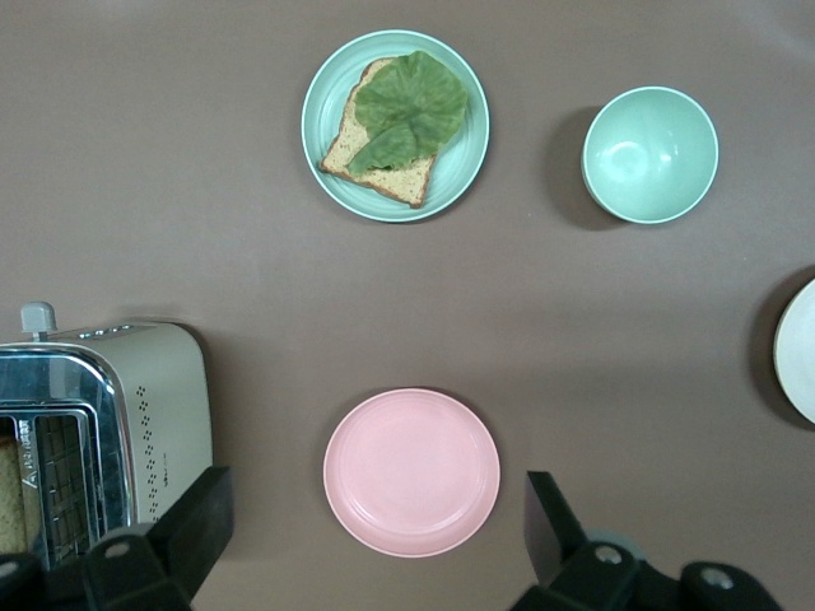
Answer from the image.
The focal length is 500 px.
Input: How far forward of the tool tip is the pink plate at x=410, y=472, along the tool axis? No need to be exact.
Output: Approximately 39 cm.
